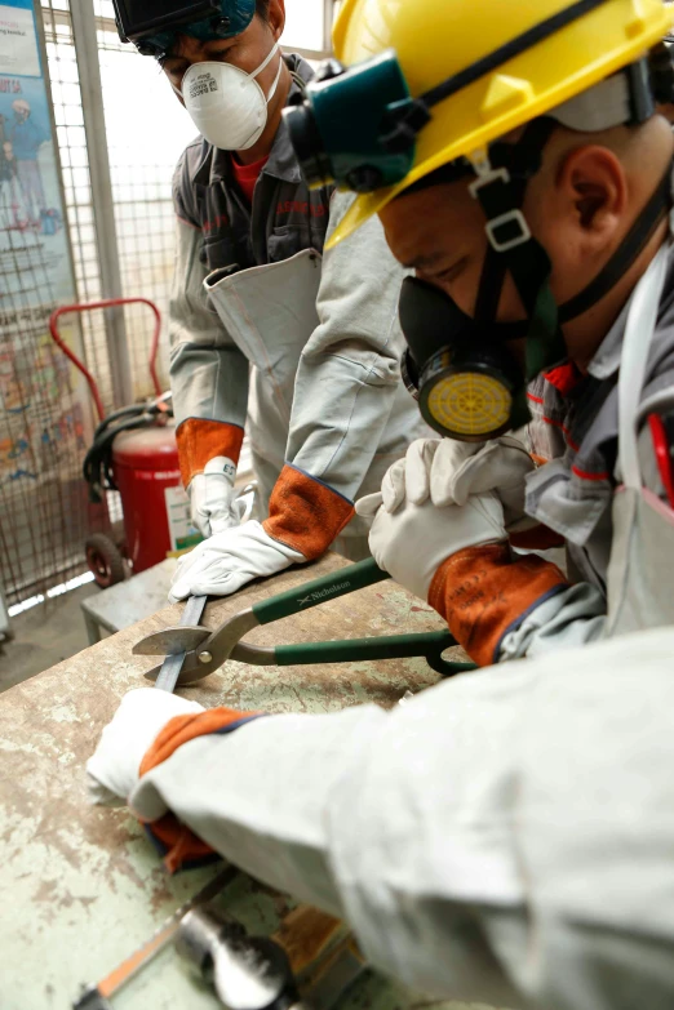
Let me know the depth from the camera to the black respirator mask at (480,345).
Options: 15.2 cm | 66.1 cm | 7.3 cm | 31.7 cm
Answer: 66.1 cm
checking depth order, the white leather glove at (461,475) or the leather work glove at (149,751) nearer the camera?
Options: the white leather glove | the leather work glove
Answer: the leather work glove
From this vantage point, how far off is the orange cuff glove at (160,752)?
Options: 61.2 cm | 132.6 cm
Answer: 61.2 cm
